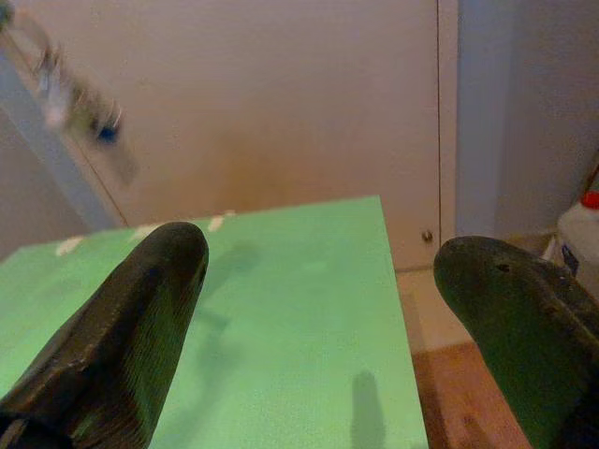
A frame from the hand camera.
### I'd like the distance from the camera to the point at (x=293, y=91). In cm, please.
83 cm

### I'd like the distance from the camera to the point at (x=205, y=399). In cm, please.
30 cm

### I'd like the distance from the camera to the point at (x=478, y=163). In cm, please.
89 cm

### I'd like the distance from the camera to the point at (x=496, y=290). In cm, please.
8 cm

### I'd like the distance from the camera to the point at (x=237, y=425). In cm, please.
28 cm

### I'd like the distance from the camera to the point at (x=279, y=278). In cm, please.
41 cm

